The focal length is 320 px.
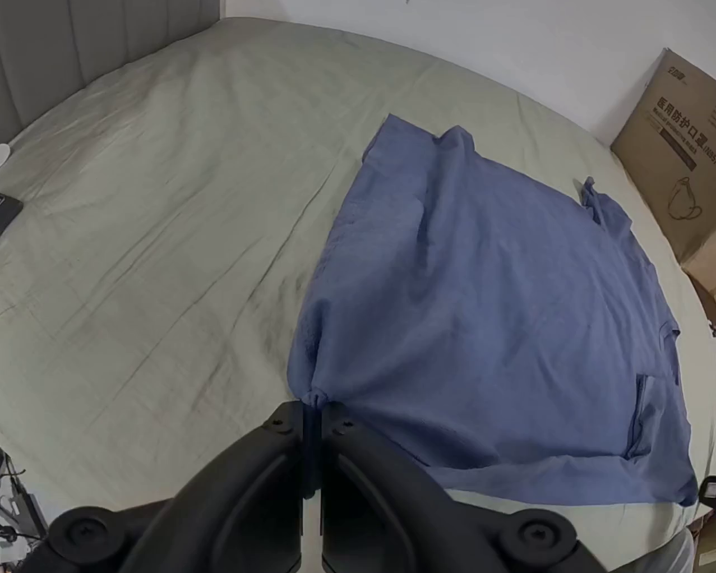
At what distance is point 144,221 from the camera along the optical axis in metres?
0.255

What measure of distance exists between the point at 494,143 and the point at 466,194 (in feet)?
0.735

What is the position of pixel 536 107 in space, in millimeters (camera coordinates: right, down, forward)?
(578, -539, 800)

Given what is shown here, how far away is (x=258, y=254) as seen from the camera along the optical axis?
0.269m

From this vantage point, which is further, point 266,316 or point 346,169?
point 346,169

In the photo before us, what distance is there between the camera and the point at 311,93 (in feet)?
1.510

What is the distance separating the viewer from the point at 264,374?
0.215 metres

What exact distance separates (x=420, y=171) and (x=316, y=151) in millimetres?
134

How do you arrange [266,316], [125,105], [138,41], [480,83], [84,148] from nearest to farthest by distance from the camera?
[266,316] → [84,148] → [125,105] → [138,41] → [480,83]

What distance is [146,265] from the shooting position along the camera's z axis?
0.233 m

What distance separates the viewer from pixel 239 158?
333 mm

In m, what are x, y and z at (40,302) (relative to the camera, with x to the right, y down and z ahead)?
(-0.272, 0.019, 0.182)

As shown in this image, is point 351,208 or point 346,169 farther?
point 346,169

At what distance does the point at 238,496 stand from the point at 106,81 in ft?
2.330

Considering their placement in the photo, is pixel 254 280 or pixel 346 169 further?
pixel 346 169

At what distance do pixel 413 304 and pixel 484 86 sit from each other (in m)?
0.819

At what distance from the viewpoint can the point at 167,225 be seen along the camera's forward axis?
261 millimetres

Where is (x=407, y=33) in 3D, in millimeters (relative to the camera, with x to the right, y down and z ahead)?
(186, -785, 791)

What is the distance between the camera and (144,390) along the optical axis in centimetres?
18.2

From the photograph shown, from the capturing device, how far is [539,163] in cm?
53.4

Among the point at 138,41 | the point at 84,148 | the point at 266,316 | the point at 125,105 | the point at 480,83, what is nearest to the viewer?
the point at 266,316

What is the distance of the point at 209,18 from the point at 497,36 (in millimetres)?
897

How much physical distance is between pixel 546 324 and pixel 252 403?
1.001 feet
